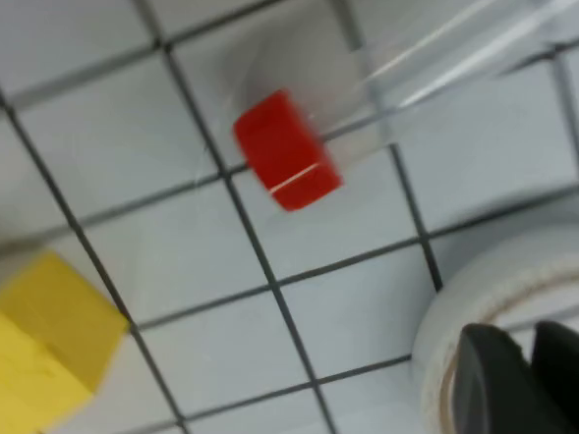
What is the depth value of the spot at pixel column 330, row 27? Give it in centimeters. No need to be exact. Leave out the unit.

17

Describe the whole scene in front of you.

I'm looking at a white surface divided by dark grid lines, like tiles. A small red piece lies near the upper middle beside something clear, with a yellow blocky object at the lower left. A rounded white ring-like object is at the lower right, next to the dark tips of my gripper, and the picture is somewhat blurry.

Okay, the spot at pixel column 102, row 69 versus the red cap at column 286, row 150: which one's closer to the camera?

red cap at column 286, row 150

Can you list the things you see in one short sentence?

I see a red block-like piece, a clear see-through object, a yellow block-like object, a white ring-shaped object and dark gripper tips on a white tiled surface.

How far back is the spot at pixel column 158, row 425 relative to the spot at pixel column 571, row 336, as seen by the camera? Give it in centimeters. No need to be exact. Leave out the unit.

11

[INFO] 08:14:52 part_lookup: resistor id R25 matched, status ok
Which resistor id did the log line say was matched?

R25

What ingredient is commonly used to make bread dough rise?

Yeast

